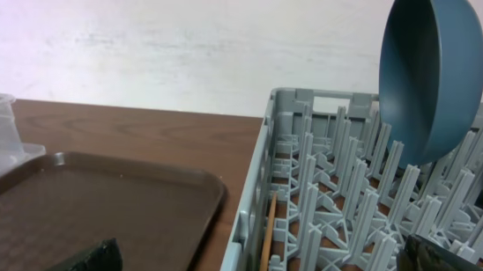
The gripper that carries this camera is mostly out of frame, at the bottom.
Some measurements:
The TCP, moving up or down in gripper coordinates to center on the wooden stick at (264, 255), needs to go 13 cm down.
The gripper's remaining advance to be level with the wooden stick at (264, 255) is 14 cm.
